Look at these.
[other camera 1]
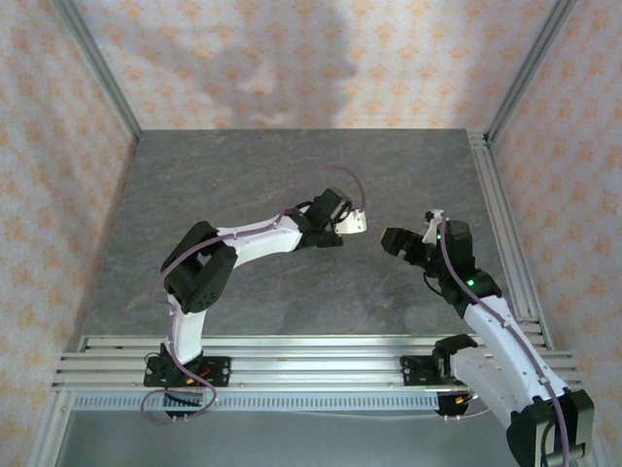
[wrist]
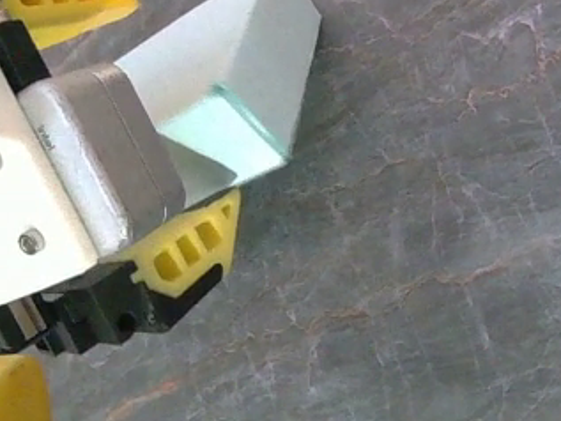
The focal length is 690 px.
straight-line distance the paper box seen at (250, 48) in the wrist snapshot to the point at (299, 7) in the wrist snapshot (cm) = 5.7
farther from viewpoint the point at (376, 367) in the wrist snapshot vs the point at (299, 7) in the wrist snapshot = point at (299, 7) in the wrist snapshot
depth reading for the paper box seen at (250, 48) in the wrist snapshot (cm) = 27.2
